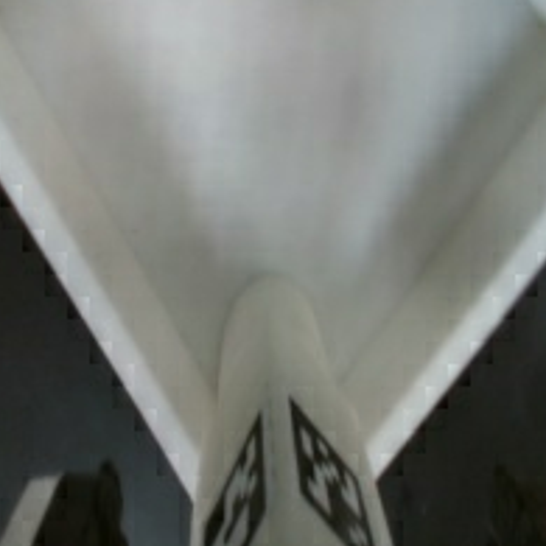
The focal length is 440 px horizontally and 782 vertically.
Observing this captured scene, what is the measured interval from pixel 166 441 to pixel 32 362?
0.06 meters

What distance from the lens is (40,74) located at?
0.12 metres

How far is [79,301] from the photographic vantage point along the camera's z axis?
0.350ft

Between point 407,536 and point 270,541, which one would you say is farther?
point 407,536

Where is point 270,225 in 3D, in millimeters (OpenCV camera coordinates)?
(-1, -8, 135)

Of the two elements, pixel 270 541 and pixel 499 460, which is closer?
pixel 270 541

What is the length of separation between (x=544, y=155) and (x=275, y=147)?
0.251 feet

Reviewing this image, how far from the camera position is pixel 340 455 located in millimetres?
94

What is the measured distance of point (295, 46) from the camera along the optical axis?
12.7 centimetres

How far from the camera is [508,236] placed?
120mm

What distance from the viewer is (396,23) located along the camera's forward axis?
12.8 cm

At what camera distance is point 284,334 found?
0.11 metres

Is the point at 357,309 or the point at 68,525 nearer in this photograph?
the point at 68,525

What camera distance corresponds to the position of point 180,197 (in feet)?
0.43

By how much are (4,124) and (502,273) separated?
0.12 meters

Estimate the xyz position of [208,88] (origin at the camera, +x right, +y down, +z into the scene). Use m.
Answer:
(-0.018, -0.030, 0.127)

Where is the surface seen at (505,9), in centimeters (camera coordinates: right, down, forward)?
(6.8, -4.3, 12.9)

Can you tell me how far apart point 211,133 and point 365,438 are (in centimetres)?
6.6

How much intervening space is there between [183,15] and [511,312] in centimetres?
11.9

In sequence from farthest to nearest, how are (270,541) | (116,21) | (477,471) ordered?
(477,471), (116,21), (270,541)

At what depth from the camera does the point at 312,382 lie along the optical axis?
0.344 feet

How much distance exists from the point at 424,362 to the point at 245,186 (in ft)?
0.19

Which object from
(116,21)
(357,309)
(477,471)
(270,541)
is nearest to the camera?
(270,541)
